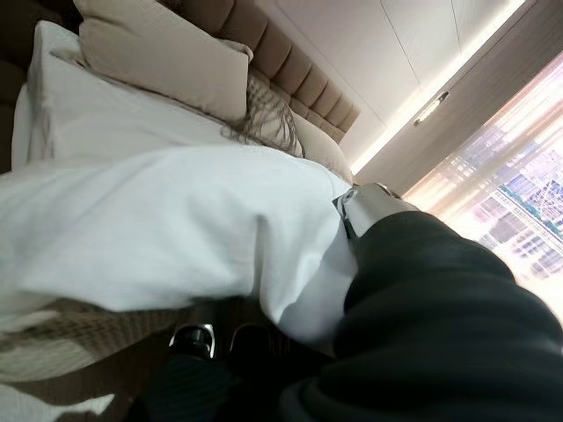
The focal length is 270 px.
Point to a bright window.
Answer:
[519, 177]

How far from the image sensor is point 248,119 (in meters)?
1.148

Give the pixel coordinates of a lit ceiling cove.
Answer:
(431, 103)

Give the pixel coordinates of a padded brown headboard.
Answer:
[289, 83]

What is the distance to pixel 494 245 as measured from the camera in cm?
255.1
